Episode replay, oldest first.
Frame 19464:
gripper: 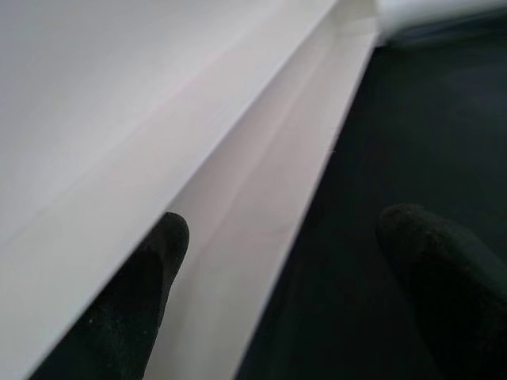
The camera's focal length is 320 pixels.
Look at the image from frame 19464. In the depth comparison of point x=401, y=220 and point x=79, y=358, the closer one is point x=79, y=358.
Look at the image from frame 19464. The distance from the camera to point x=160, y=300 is 8 cm.
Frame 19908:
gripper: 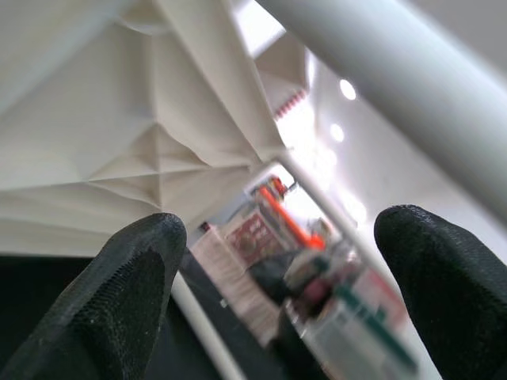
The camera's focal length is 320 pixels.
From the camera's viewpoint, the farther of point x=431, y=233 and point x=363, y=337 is point x=363, y=337.
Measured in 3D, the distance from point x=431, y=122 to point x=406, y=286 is 7 cm.
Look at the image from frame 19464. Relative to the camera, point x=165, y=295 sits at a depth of 9 cm.
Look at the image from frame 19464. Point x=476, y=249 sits 7 cm from the camera.
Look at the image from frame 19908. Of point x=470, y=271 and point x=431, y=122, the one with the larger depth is point x=431, y=122.
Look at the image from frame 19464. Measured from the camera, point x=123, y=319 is 7 cm away.
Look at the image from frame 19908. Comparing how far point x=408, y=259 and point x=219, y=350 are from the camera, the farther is point x=219, y=350.
